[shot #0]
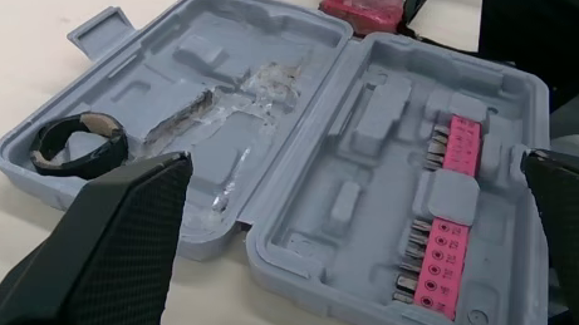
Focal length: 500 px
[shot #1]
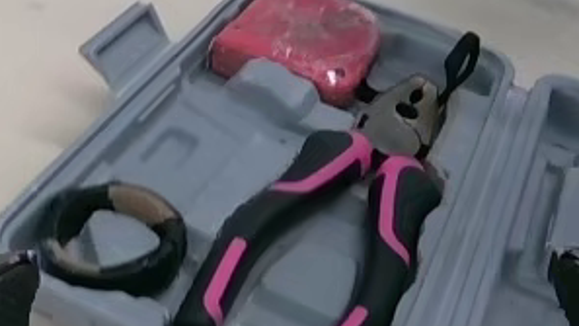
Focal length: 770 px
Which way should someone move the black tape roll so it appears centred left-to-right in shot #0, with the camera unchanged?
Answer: Right.
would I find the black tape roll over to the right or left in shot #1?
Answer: Left.
